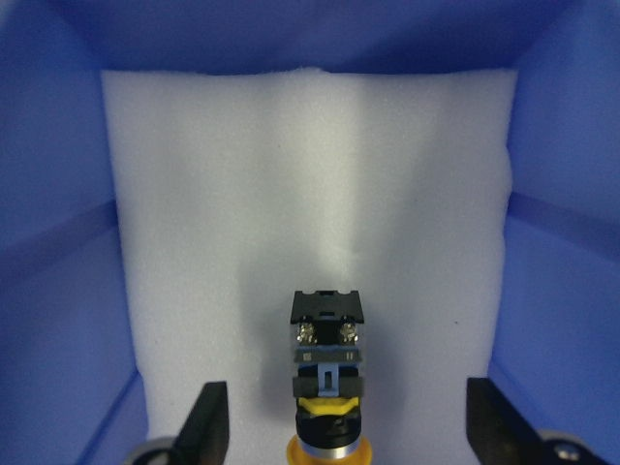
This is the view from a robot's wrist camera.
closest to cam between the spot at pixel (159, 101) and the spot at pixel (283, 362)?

spot at pixel (159, 101)

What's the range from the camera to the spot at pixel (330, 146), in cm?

19.0

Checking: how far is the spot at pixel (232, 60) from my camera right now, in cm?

17.8

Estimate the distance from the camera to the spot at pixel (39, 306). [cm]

14.0

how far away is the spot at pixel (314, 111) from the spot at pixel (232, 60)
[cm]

3.8

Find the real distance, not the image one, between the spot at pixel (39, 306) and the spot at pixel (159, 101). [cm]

9.0

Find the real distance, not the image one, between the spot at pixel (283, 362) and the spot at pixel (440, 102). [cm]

13.6

